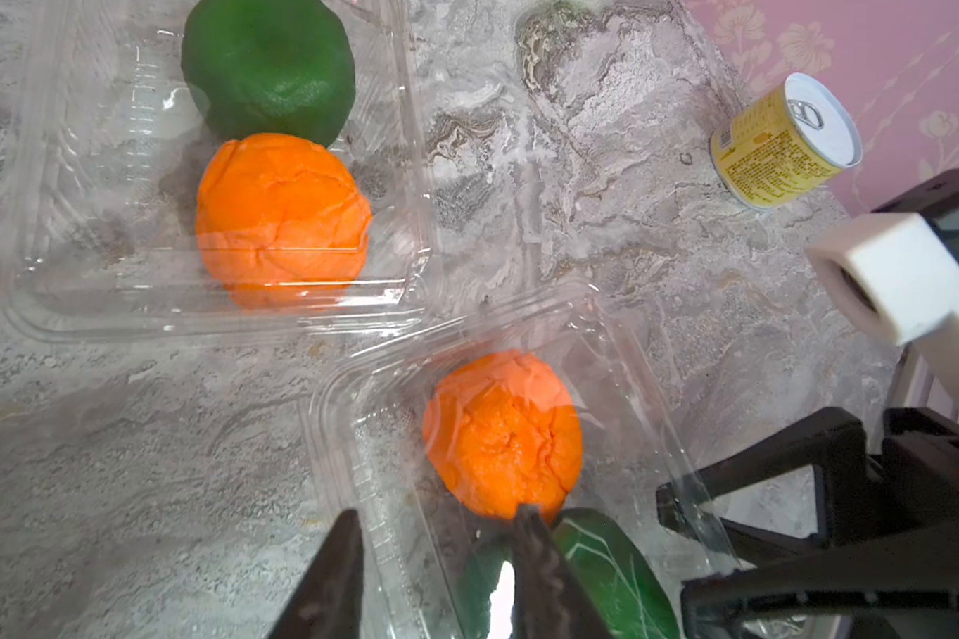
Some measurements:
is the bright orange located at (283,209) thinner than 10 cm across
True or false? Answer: true
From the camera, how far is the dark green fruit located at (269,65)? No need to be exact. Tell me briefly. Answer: About 19 cm.
